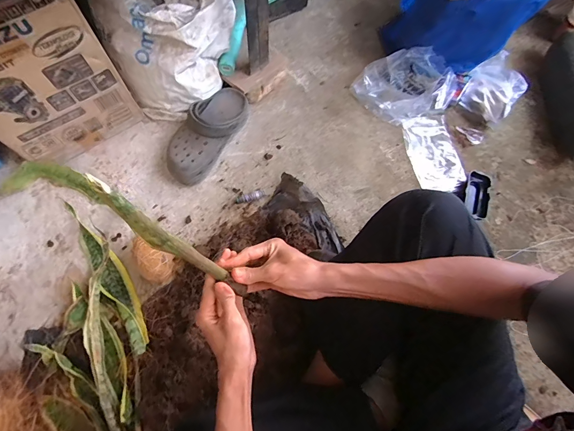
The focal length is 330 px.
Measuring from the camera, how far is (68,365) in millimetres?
570

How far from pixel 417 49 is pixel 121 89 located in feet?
2.152

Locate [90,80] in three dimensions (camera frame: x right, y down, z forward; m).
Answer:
(-0.351, -0.243, 0.598)

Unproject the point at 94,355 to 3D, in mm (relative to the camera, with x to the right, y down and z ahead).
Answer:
(-324, 235, 563)

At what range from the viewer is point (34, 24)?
0.483 metres

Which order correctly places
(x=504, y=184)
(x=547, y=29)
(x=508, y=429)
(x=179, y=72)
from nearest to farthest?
(x=508, y=429) → (x=179, y=72) → (x=504, y=184) → (x=547, y=29)

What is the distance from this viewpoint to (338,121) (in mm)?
802

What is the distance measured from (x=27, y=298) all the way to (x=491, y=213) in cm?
94.9

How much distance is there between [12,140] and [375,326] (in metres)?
0.714

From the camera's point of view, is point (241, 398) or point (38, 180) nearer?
point (241, 398)

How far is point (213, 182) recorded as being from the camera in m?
0.718

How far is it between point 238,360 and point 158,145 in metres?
0.518

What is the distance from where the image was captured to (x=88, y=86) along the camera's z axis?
1.982ft

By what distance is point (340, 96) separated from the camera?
80.7 centimetres

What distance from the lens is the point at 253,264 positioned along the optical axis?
1.487 ft

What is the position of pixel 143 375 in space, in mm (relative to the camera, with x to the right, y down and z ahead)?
(-245, 274, 570)

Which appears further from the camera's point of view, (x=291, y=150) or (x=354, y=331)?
(x=291, y=150)

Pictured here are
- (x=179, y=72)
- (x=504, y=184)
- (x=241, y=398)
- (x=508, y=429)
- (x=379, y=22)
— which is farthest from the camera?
(x=379, y=22)

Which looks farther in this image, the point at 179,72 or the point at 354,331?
the point at 179,72

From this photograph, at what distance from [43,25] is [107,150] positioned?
0.910 ft

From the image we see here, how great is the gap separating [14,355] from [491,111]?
1095 millimetres

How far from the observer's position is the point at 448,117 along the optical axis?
0.790 metres

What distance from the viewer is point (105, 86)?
62.4 centimetres
